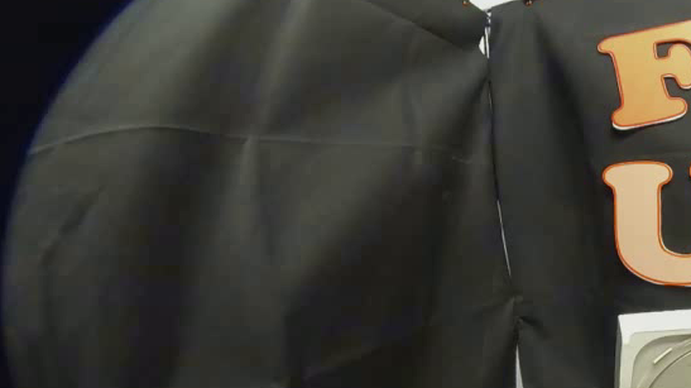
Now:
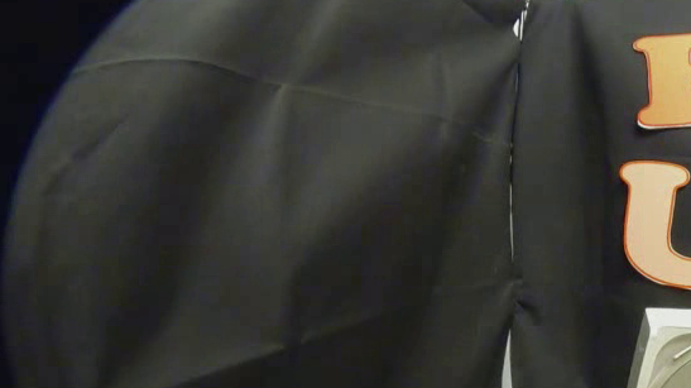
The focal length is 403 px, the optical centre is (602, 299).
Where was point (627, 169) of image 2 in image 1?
[609, 173]
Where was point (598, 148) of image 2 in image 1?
[578, 155]
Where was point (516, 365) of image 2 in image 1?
[527, 380]
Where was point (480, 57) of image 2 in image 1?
[448, 80]
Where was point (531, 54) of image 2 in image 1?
[499, 71]
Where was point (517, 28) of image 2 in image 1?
[482, 46]
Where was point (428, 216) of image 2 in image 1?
[416, 243]
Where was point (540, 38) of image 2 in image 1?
[506, 53]
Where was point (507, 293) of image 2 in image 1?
[508, 311]
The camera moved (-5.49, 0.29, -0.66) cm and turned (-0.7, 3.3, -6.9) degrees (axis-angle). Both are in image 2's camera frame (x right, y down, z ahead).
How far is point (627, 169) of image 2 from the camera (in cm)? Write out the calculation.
Same point in image 1: (609, 173)
Lens distortion: too large to triangulate
Estimated depth ≈ 91.1 cm
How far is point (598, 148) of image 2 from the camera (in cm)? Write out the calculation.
Same point in image 1: (578, 155)
Lens distortion: too large to triangulate
Estimated depth ≈ 94.9 cm
